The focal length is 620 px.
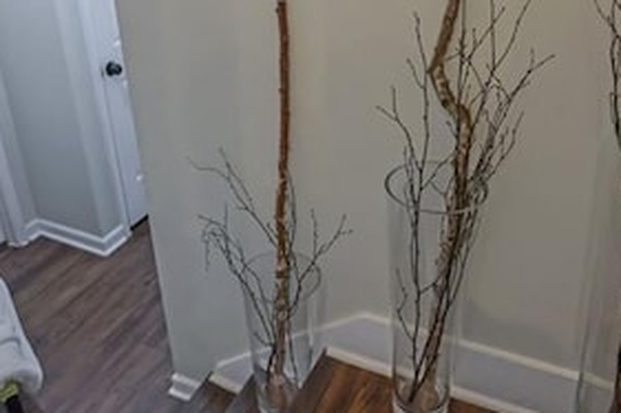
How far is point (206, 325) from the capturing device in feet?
7.08

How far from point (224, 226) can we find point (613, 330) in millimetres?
1038

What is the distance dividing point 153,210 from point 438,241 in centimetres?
92

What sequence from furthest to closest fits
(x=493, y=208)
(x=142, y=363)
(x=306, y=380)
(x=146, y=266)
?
(x=146, y=266) > (x=142, y=363) > (x=306, y=380) > (x=493, y=208)

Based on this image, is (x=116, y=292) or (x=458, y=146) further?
(x=116, y=292)

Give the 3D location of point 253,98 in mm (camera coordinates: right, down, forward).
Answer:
(-149, -283, 1572)

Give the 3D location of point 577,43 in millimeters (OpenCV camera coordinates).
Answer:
(506, -315, 1167)

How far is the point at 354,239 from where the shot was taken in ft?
5.48

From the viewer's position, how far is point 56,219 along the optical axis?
339 centimetres

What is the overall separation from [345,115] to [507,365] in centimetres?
75

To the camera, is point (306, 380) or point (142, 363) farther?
point (142, 363)

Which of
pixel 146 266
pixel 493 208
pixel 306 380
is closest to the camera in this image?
pixel 493 208

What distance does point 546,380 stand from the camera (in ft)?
5.25

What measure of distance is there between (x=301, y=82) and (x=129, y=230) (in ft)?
7.39

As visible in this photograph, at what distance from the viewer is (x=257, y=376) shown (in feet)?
6.45

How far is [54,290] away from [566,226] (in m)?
2.54

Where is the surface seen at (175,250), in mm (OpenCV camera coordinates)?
(-432, 131, 2000)

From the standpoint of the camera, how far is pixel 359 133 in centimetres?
148

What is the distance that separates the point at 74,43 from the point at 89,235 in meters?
1.06

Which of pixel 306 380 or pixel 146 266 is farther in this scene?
pixel 146 266

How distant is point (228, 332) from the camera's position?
2.13 meters

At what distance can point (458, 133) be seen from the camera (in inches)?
51.4

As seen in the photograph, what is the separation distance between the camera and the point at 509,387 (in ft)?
5.42
